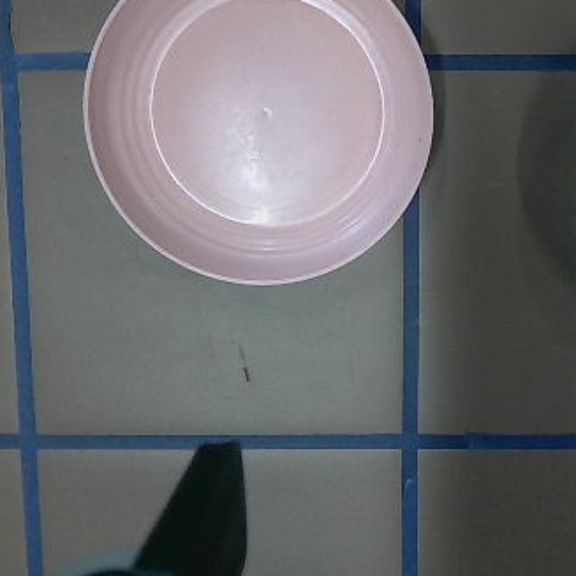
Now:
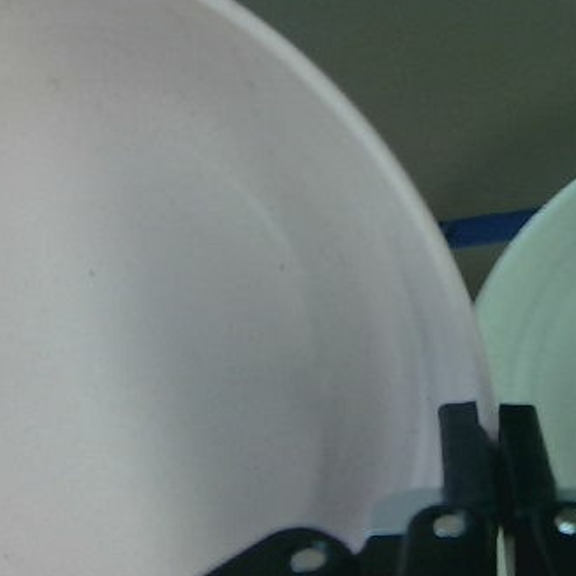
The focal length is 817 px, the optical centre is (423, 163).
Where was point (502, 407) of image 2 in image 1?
on the gripper
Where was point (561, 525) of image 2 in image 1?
on the gripper
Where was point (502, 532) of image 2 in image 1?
on the gripper
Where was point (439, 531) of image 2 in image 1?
on the gripper
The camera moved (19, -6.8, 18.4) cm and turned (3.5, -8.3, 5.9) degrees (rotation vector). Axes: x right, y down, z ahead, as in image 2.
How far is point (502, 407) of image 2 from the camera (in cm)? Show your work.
Same point in image 1: it moves with the camera, so can't triangulate
Estimated depth ≈ 15.5 cm
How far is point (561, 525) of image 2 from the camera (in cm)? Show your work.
Same point in image 1: it moves with the camera, so can't triangulate
Estimated depth ≈ 11.2 cm
